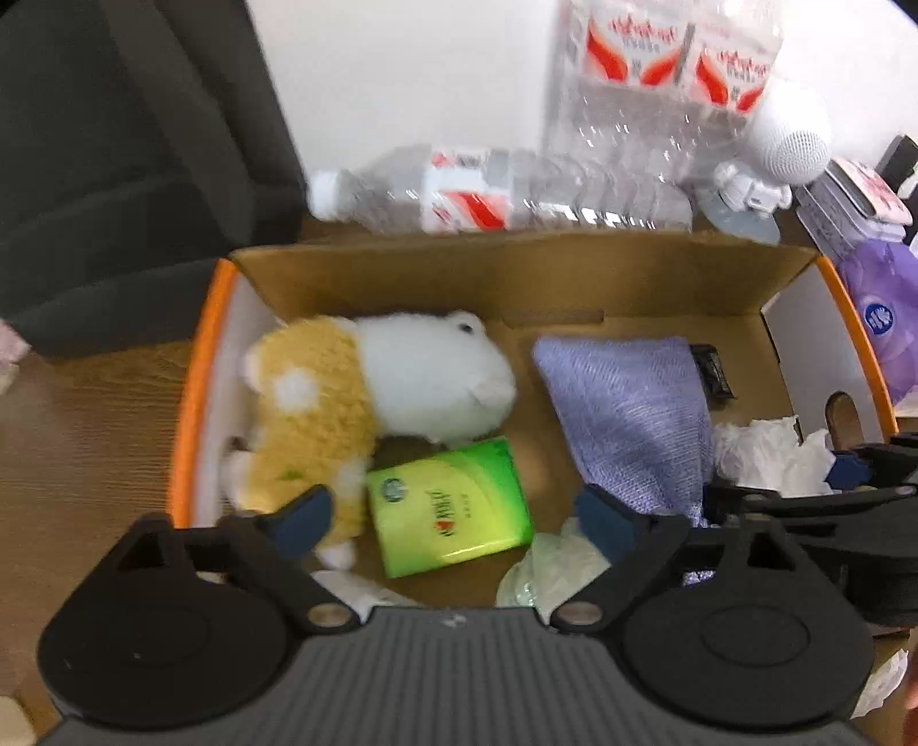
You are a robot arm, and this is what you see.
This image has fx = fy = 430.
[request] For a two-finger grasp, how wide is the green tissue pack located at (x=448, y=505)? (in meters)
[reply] 0.066
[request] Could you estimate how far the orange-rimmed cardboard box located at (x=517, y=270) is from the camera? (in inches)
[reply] 7.7
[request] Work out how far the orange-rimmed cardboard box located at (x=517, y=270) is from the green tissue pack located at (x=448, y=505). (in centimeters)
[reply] 11.1
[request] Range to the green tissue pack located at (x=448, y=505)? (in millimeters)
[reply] 176
